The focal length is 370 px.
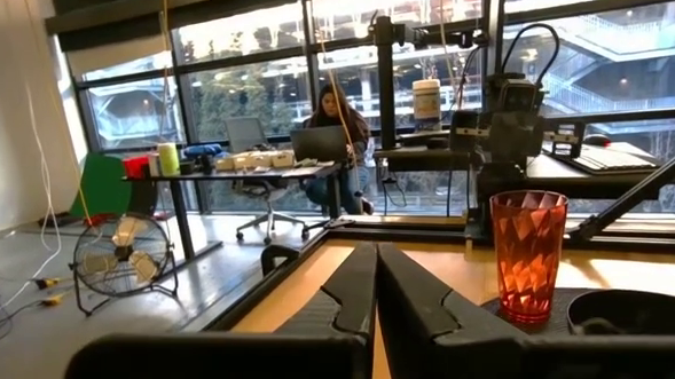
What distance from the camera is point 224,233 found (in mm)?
3336

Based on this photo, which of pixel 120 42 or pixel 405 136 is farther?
pixel 120 42

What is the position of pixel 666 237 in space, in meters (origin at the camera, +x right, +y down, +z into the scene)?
(0.611, 0.089, 0.677)

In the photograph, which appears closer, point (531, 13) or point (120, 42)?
point (531, 13)

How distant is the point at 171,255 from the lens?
2466 millimetres

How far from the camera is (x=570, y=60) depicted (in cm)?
282.8

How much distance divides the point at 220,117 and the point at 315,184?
1738 millimetres

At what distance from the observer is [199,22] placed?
3.53 m

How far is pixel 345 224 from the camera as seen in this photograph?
894 millimetres

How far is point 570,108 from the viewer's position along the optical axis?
9.505 ft

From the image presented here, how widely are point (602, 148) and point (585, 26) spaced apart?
2.14 metres

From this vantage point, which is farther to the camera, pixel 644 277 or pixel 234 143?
pixel 234 143

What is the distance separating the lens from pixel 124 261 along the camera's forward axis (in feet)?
7.44

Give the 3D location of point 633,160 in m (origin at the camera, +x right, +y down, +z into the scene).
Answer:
(0.771, -0.075, 0.955)

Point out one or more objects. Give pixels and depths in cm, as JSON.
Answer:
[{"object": "desk", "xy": [301, 172], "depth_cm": 204.5}]

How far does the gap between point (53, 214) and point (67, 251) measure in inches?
28.04

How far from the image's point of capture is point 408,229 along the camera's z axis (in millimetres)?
843

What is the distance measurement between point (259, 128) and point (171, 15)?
1458mm
